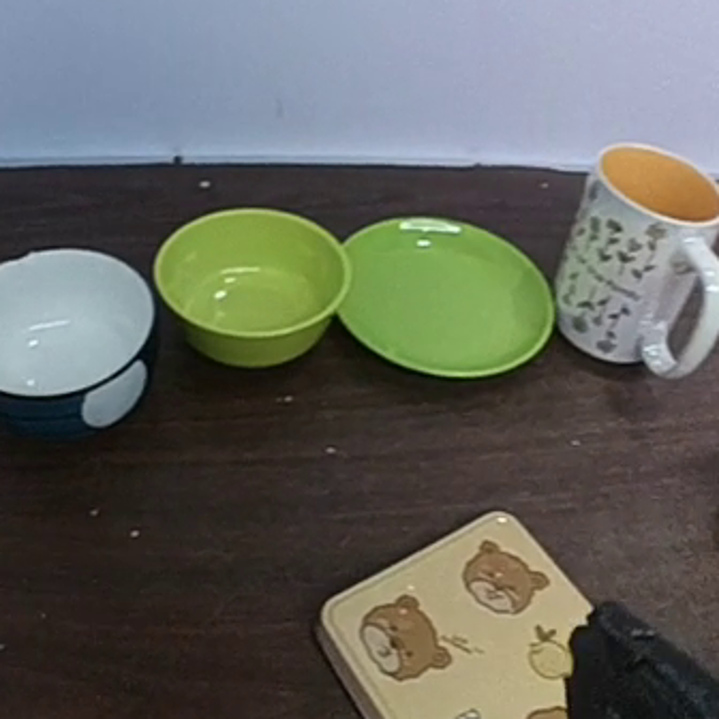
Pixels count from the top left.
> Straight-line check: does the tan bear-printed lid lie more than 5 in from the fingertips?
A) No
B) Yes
B)
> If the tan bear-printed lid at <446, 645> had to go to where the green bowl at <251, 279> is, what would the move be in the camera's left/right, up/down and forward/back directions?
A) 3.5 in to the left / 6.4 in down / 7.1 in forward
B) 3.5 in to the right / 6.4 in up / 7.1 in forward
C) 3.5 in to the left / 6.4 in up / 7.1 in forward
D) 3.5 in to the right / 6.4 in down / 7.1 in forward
C)
